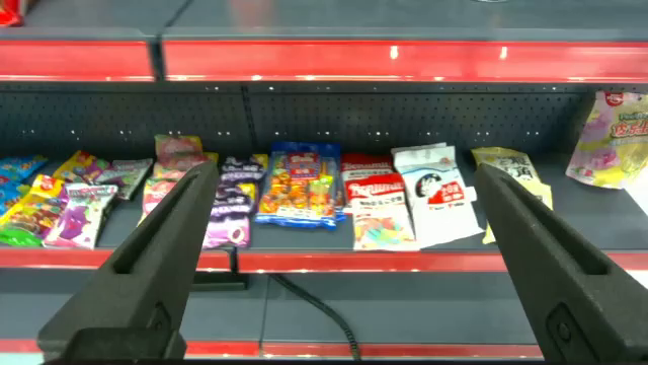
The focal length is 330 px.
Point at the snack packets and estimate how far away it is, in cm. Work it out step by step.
Pixel: (303, 188)
Opposite edges: (266, 183), (340, 186)
Span in the image = √((340 − 266)² + (186 − 183)²) = 74 px
Actual span ≈ 16.1 cm
Depth = focal length × actual span ÷ span in the image = 330 × 16.1 ÷ 74 = 71.8 cm
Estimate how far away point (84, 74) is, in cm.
36.1
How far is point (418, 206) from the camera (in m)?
0.667
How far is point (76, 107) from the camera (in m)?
0.746
